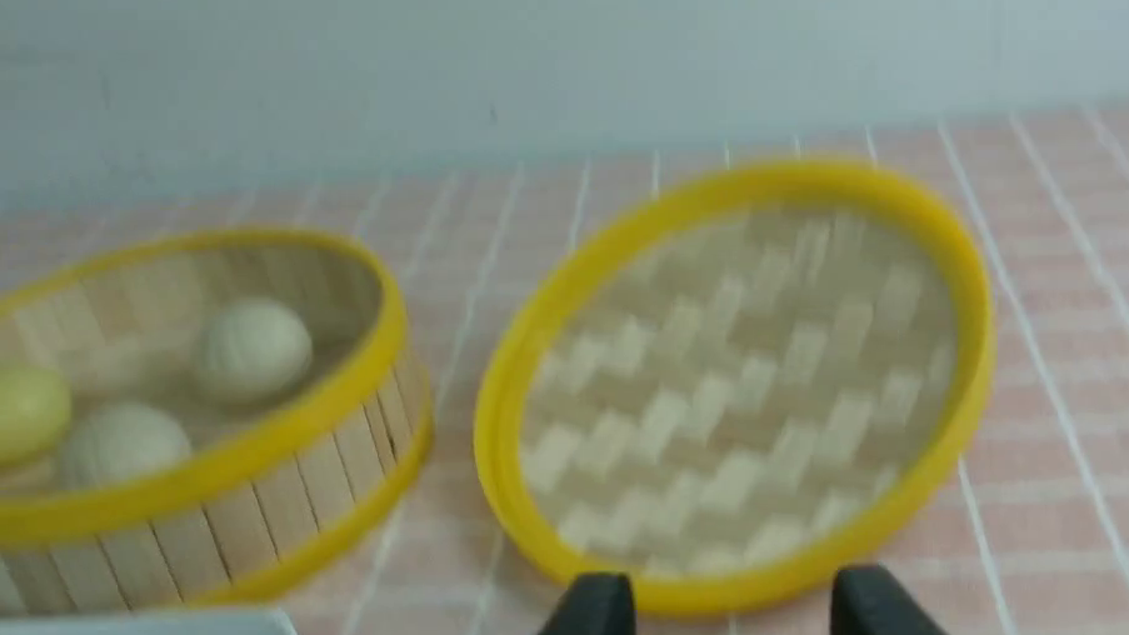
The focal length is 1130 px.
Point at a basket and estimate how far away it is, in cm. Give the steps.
Location: (738, 379)
Endpoints: (513, 538), (969, 238)
Span in pixels = sqrt((969 - 513)**2 + (538 - 238)**2) = 546 px
True span ~ 22.4 cm
Depth = focal length * true span / span in pixels = 1130 * 22.4 / 546 = 46.4 cm
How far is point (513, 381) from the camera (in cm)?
52.1
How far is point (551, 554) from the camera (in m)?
0.444
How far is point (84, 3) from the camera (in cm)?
75.2
